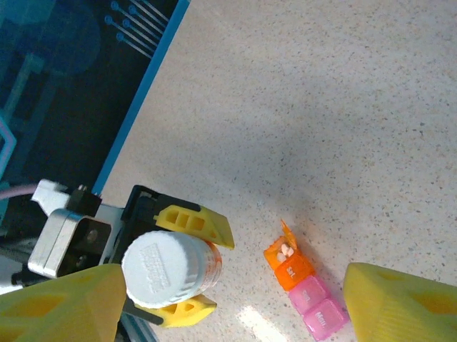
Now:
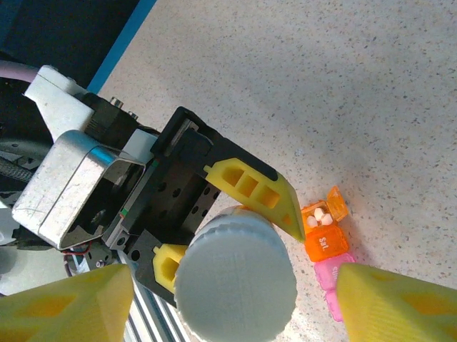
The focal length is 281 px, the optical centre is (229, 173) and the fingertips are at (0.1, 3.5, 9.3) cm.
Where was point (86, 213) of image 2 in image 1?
[71, 254]
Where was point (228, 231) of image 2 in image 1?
[148, 234]
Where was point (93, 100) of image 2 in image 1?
[71, 191]
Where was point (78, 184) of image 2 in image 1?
[63, 235]
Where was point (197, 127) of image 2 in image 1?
[150, 195]
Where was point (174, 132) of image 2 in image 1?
[134, 203]
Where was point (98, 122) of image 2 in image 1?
[73, 201]
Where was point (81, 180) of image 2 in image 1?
[64, 233]
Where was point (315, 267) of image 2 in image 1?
[290, 296]
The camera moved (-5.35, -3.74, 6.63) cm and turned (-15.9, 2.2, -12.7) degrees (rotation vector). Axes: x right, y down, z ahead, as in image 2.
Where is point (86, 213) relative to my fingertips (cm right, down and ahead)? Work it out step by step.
In image 1: (71, 254)
Lens distortion: small
With the camera's turn undone = (71, 254) rotated by (15.9, -2.2, 12.7) degrees = (55, 138)
Shift in y = 138 - 213 = -75 px
Pixels from centre = 138 - 173 = -35 px
Depth = (focal length × move down - pixels from centre × move ahead) / shift = (281 × (-3.74) - (-35) × 6.63) / (-75) = (-1050.94 - (-232.05)) / (-75) = -818.89 / (-75) = 10.9 cm
Right of the camera = (x - centre x) × depth / focal length = (86 - 229) × 10.9 / 281 = -5.5 cm
Down from the camera = (y - centre y) × depth / focal length = (213 - 173) × 10.9 / 281 = 1.6 cm
Offset = (right, down, depth) - fingertips = (-5.5, 1.6, 10.9) - (0.1, 3.5, 9.3) = (-5.6, -1.9, 1.6) cm
Between the fingers? no
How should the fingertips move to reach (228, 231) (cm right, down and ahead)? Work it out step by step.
In image 1: (148, 234)
Lens distortion: small
With the camera's turn undone = (148, 234) rotated by (15.9, -2.2, 12.7) degrees = (134, 136)
Shift in y = 136 - 231 = -95 px
Pixels from centre = 136 - 173 = -37 px
Depth = (focal length × move down - pixels from centre × move ahead) / shift = (281 × (-3.74) - (-37) × 6.63) / (-95) = (-1050.94 - (-245.31)) / (-95) = -805.63 / (-95) = 8.5 cm
Right of the camera = (x - centre x) × depth / focal length = (228 - 229) × 8.5 / 281 = 0.0 cm
Down from the camera = (y - centre y) × depth / focal length = (231 - 173) × 8.5 / 281 = 1.8 cm
Offset = (right, down, depth) - fingertips = (0.0, 1.8, 8.5) - (0.1, 3.5, 9.3) = (-0.1, -1.7, -0.8) cm
Between the fingers? no
